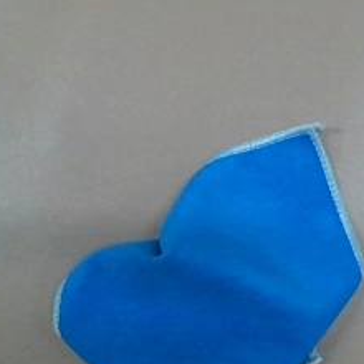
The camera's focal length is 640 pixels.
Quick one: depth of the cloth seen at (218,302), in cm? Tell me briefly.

The distance from the camera to the cloth seen at (218,302) is 43.8 centimetres.

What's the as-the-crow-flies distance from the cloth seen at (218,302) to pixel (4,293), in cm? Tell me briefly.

The segment joining the cloth seen at (218,302) and pixel (4,293) has a length of 17.2 centimetres.

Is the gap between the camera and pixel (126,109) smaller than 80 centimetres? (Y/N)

Y

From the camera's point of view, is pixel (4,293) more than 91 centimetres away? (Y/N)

N

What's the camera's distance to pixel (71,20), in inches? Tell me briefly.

Relative to the camera, pixel (71,20) sits at a depth of 19.9 inches.

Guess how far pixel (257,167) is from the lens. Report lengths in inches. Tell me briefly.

The distance from the camera to pixel (257,167) is 18.2 inches.

